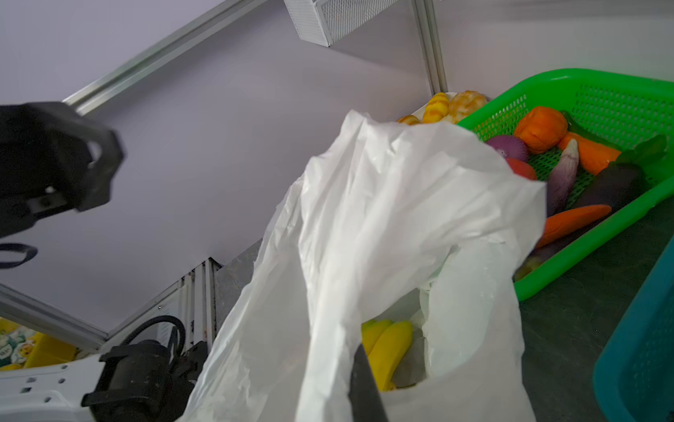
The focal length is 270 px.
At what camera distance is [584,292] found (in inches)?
12.11

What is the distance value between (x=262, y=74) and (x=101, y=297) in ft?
1.923

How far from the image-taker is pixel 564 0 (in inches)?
14.99

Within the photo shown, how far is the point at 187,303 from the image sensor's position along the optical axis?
0.624m

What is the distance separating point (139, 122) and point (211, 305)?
36.0 centimetres

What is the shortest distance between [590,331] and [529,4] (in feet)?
1.509

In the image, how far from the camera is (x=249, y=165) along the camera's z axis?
2.027ft

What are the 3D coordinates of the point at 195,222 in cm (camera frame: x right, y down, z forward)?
(-32.5, 2.5, 63.5)

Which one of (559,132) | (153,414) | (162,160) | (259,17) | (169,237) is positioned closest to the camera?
(153,414)

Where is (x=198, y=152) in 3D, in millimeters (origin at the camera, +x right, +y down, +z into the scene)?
(-285, -114, 565)

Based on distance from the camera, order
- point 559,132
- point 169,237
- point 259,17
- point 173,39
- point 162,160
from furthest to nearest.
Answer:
point 169,237 > point 162,160 > point 259,17 > point 173,39 > point 559,132

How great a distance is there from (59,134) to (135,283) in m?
0.595

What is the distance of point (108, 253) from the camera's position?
1.952ft

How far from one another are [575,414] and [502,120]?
39.1cm

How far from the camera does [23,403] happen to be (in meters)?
0.320

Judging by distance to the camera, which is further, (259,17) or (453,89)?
(453,89)

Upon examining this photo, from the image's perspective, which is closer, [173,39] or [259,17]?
[173,39]

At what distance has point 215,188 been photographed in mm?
613

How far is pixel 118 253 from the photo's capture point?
1.978ft

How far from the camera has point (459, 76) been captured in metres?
0.646

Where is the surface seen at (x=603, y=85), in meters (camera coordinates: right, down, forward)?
(0.387, -0.171, 0.376)

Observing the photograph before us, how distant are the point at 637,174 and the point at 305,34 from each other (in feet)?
1.703
